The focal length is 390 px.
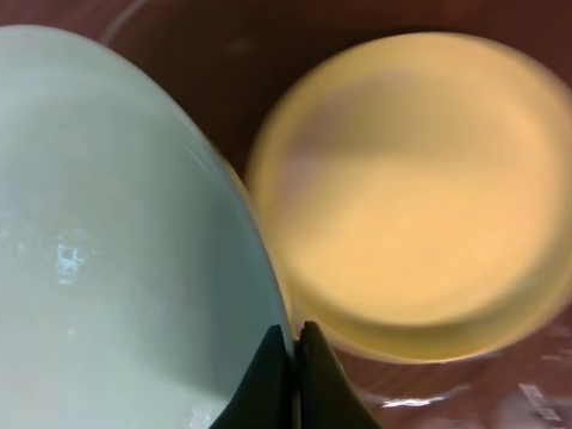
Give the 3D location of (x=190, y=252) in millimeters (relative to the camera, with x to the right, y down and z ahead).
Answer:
(-29, 12, 119)

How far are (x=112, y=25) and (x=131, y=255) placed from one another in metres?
0.279

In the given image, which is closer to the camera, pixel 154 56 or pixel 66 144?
pixel 66 144

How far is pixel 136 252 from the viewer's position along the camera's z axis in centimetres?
12.3

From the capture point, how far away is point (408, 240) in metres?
0.238

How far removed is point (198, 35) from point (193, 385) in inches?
10.26

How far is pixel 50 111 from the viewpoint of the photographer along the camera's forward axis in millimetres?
124

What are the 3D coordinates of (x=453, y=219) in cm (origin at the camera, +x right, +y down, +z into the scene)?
(10.0, 0.3, 23.0)

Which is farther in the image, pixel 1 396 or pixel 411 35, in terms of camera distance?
pixel 411 35

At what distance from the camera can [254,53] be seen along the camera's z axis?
0.278m

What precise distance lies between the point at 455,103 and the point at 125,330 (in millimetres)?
216

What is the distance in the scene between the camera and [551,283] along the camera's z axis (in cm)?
21.2

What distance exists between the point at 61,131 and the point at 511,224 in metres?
0.226

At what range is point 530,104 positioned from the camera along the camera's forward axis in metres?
0.219

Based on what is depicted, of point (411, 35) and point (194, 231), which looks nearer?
point (194, 231)

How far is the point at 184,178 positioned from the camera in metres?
0.116

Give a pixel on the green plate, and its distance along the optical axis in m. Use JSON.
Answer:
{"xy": [62, 240], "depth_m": 0.130}

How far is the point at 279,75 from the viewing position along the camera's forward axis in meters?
0.271
